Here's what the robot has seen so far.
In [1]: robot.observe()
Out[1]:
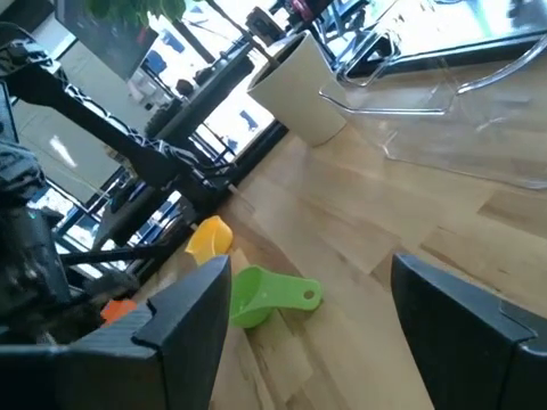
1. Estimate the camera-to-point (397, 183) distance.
~15.1 in
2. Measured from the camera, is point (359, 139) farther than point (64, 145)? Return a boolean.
false
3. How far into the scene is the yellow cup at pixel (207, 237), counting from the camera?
~22.5 in
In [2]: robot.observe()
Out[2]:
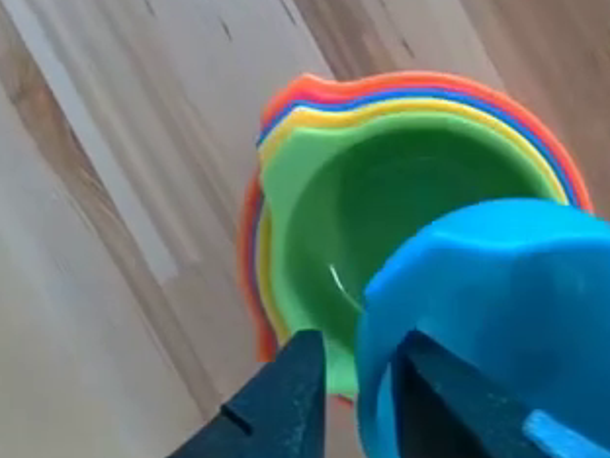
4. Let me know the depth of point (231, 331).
~8.7 in
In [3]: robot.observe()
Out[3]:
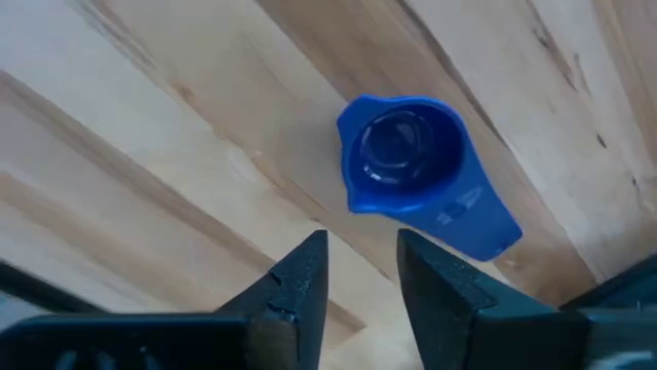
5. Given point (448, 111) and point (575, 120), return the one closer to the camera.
point (448, 111)
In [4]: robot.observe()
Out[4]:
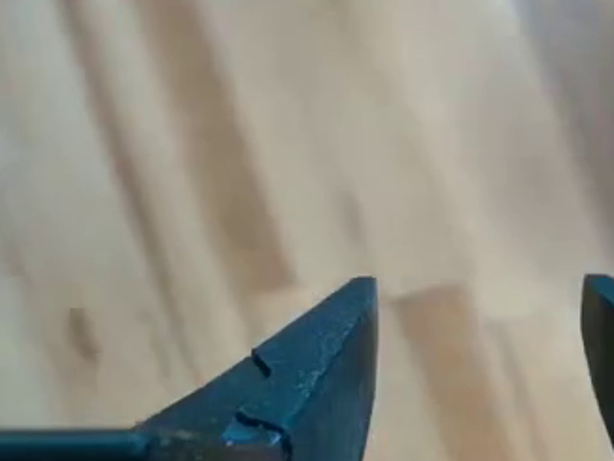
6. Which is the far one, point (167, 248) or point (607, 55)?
point (167, 248)
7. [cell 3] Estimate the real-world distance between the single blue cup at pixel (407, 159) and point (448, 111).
~1.5 in
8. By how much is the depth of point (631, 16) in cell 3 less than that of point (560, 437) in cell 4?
4.7 in
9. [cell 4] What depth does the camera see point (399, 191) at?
~10.8 in
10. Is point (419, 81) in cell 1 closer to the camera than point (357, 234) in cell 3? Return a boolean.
false
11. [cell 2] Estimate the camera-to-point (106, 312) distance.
~9.0 in
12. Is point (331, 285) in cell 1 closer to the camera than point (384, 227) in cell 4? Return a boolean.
false
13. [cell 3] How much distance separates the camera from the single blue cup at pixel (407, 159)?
~6.3 in
